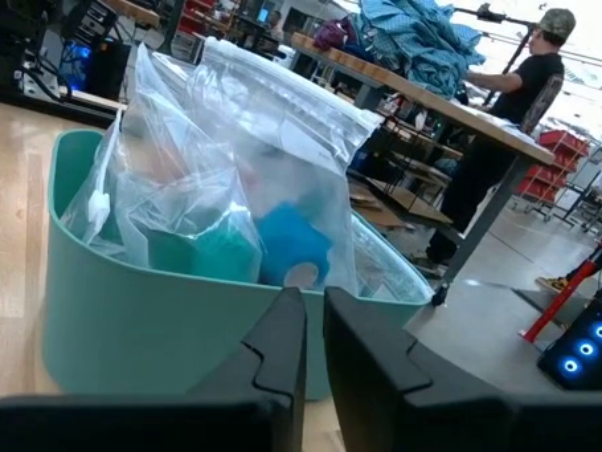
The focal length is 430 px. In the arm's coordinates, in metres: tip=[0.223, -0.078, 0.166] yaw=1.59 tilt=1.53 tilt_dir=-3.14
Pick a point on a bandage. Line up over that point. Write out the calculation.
Bandage: at (290, 245)
Going straight down, the gripper lands: below the image
Gap right in the image: about 0.033 m
Gap up in the image: about 0.192 m
Image right, in the arm's axes = (cos(yaw), sin(yaw)) = (cos(1.59), sin(1.59)) = (-0.019, 1.000)
Image up, in the arm's axes = (-sin(yaw), cos(yaw)) = (-1.000, -0.019)
Move = gap right * image right + gap up * image up = 0.033 * (-0.019, 1.000) + 0.192 * (-1.000, -0.019) = (-0.193, 0.029) m
Goal = tip + move = (0.223, -0.078) + (-0.193, 0.029) = (0.030, -0.049) m
Length of the move = sqrt((-0.193)^2 + 0.029^2) = 0.195 m
Lined up already (within 0.02 m)? 0.195 >= 0.02, so no
